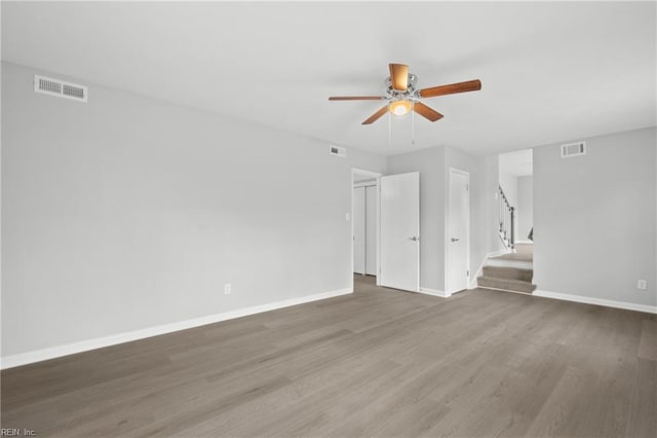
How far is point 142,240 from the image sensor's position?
127 inches

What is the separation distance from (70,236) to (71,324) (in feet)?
2.73

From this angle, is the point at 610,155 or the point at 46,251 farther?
the point at 610,155

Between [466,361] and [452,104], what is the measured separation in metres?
2.70

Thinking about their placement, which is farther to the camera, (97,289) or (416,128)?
(416,128)

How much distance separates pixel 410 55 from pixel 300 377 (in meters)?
2.79

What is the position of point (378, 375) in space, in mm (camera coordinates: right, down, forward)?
(412, 1294, 2449)

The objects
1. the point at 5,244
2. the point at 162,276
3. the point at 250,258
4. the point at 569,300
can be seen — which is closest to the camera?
the point at 5,244

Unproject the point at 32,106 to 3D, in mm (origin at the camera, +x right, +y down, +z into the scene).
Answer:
(-2690, -1021, 2691)

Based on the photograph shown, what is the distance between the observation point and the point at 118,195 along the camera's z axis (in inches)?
121

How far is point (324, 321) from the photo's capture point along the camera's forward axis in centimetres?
381

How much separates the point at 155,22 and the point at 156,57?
1.66ft

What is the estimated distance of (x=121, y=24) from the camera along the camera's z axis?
6.90ft

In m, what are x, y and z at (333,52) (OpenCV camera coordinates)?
(0.04, -1.35, 2.42)

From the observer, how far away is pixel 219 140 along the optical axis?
149 inches

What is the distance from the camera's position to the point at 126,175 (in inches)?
123

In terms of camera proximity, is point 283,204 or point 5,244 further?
point 283,204

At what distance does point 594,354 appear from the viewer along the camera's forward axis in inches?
112

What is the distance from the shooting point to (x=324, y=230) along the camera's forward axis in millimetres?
4961

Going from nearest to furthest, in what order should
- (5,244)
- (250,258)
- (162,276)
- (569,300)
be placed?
1. (5,244)
2. (162,276)
3. (250,258)
4. (569,300)

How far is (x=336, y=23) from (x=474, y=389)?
287 cm

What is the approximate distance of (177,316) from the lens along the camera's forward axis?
3.45 meters

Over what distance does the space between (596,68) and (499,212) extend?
525 centimetres
